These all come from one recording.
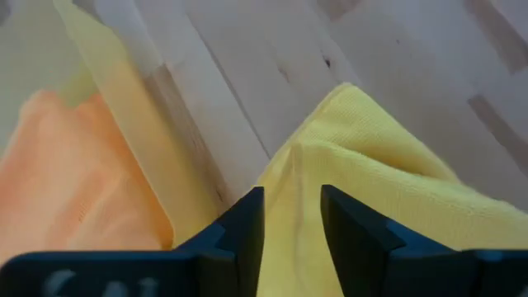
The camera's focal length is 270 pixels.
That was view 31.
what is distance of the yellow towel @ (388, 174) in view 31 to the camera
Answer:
5.9 inches
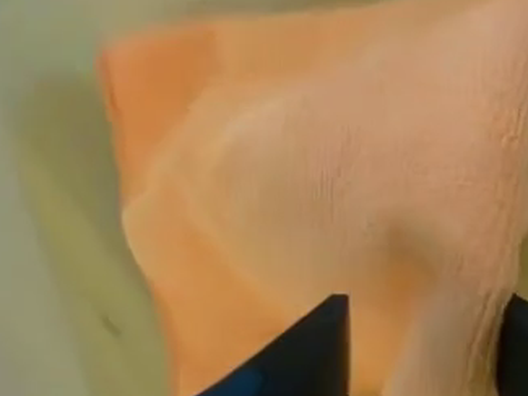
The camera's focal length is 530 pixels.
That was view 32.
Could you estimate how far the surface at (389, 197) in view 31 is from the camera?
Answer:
5.9 inches
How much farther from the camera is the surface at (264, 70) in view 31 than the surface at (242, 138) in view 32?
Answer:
1.8 inches
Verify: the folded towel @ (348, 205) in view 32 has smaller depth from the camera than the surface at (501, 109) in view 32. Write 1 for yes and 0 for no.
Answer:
0
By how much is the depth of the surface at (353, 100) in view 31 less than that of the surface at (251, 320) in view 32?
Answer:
1.3 inches
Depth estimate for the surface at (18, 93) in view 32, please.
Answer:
10.0 inches
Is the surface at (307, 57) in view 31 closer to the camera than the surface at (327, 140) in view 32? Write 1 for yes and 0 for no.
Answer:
0
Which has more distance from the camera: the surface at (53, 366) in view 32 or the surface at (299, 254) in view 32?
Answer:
the surface at (53, 366) in view 32
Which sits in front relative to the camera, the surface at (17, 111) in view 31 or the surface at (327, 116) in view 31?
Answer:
the surface at (327, 116) in view 31
